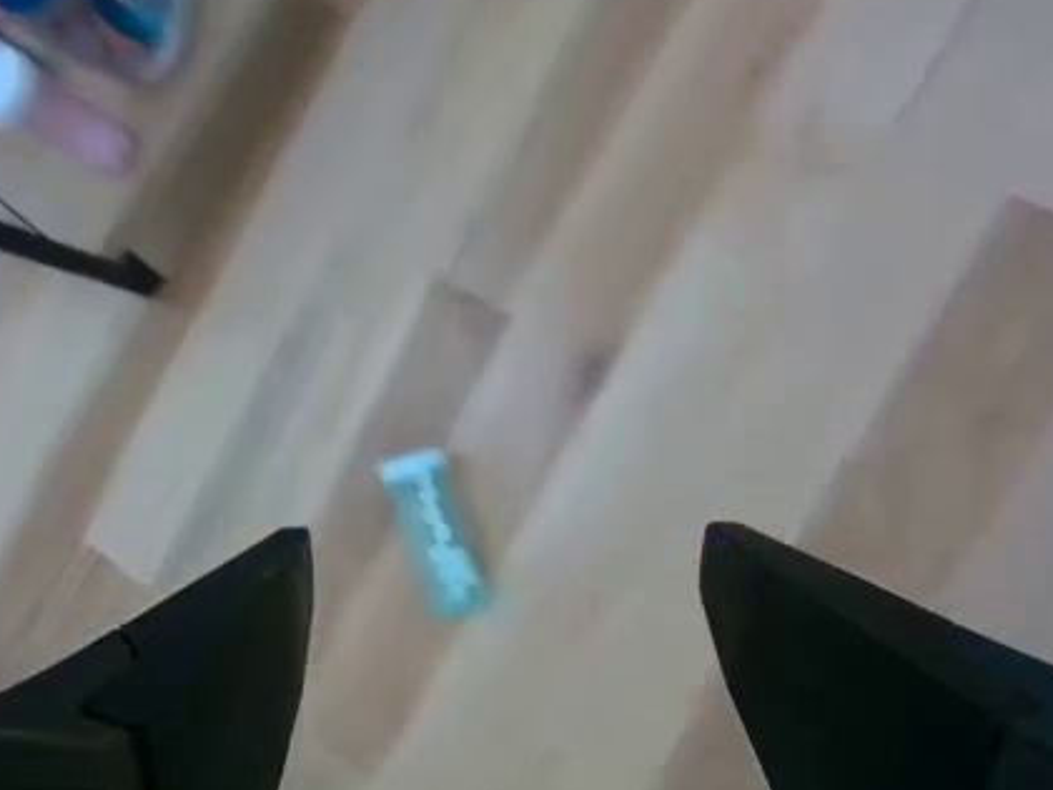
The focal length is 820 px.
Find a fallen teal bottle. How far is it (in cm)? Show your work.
Pixel: (437, 537)
Opposite edges: (410, 453), (464, 615)
Size in pixels = √((464 − 410)² + (615 − 453)²) = 171 px
True size ≈ 6.6 cm
Depth = focal length × true size / size in pixels = 820 × 6.6 / 171 = 31.6 cm
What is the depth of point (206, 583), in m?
0.086
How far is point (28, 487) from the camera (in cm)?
39.4
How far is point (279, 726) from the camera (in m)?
0.090
